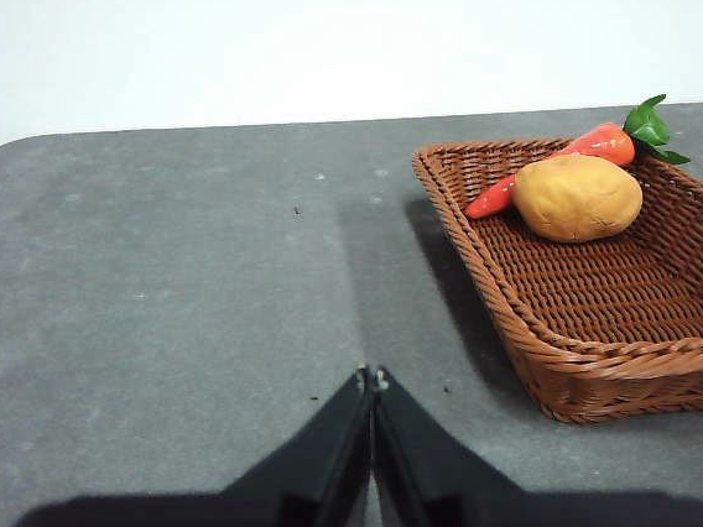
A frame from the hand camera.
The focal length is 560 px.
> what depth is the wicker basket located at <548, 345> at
24.5 centimeters
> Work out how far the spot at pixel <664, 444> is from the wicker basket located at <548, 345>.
8.8 centimeters
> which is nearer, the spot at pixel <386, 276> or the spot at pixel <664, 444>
the spot at pixel <664, 444>
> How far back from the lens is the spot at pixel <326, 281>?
40.2 centimeters
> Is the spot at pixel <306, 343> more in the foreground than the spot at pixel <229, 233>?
yes
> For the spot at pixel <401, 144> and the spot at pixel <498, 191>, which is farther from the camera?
the spot at pixel <401, 144>
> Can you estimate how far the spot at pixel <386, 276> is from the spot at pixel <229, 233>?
14.4 centimeters
